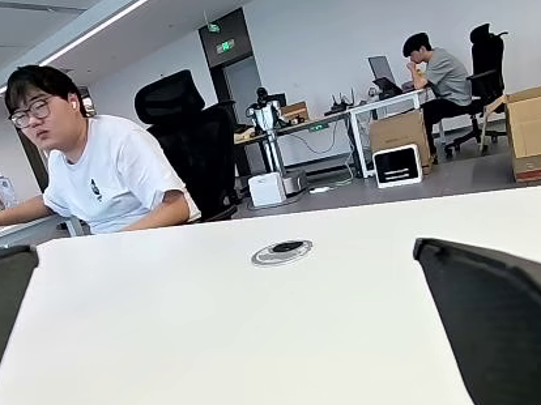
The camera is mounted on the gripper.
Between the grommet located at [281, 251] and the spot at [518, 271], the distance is 36.1 centimeters.
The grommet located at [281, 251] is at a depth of 42.5 centimeters.
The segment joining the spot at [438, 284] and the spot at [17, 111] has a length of 117.9 centimeters.
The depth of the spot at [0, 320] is 7.6 centimeters.
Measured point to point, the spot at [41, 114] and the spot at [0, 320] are 111.2 centimeters apart.
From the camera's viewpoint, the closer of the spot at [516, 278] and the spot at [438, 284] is the spot at [516, 278].
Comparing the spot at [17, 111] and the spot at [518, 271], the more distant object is the spot at [17, 111].
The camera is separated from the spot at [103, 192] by 108.9 centimeters.
